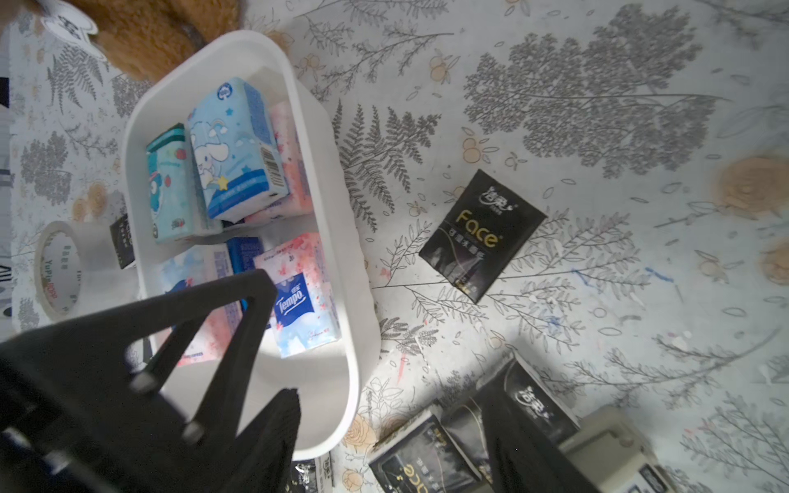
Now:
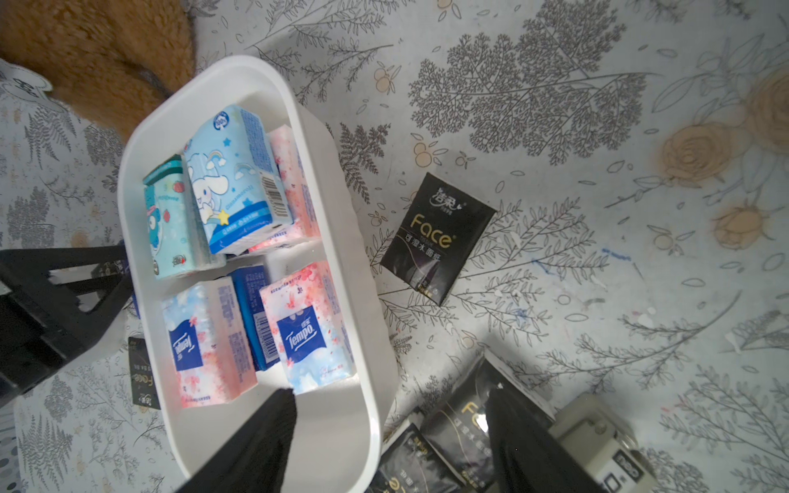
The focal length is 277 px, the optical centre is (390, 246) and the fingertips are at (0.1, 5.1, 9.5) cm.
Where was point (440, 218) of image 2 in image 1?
[488, 217]
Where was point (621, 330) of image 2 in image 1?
[654, 349]
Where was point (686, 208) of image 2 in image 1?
[738, 237]
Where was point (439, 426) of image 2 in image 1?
[461, 420]
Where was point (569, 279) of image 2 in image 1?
[608, 293]
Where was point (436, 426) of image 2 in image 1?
[458, 420]
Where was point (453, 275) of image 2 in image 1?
[494, 274]
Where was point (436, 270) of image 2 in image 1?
[477, 268]
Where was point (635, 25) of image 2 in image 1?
[713, 47]
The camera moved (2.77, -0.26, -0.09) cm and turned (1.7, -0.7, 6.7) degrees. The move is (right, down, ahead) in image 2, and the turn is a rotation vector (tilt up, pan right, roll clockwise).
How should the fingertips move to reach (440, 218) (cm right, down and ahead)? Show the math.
Same point in image 1: (488, 217)
Lens distortion: small
Without the rotation = (488, 217) rotated by (-1.7, 0.7, -6.7) degrees = (488, 214)
Disparity in x = 488 - 440 = 48 px
Pixels from centre = 488 - 390 = 98 px
Depth = (focal length · move right - pixels from centre · move ahead) / disparity = (277 · 2.77 - 98 · (-0.09)) / 48 = (767.29 - (-8.82)) / 48 = 776.11 / 48 = 16.2 cm
Right of the camera ≈ 3.0 cm
Down from the camera ≈ -1.5 cm
From the fingertips = (right, down, depth) - fingertips = (3.0, -1.5, 16.2) - (0.1, 5.1, 9.5) = (2.9, -6.6, 6.7) cm
Would closing now pinch that exact spot? no
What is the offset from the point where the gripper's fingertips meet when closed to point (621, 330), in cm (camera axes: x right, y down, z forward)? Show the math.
Same point in image 1: (654, 349)
Lens distortion: small
Without the rotation = (654, 349) rotated by (-1.7, 0.7, -6.7) degrees = (674, 327)
Disparity in x = 674 - 621 = 53 px
Pixels from centre = 674 - 390 = 284 px
Depth = (focal length · move right - pixels from centre · move ahead) / disparity = (277 · 2.77 - 284 · (-0.09)) / 53 = (767.29 - (-25.56)) / 53 = 792.85 / 53 = 15.0 cm
Right of the camera ≈ 12.6 cm
Down from the camera ≈ 4.2 cm
From the fingertips = (right, down, depth) - fingertips = (12.6, 4.2, 15.0) - (0.1, 5.1, 9.5) = (12.5, -0.9, 5.5) cm
Would closing now pinch that exact spot? no
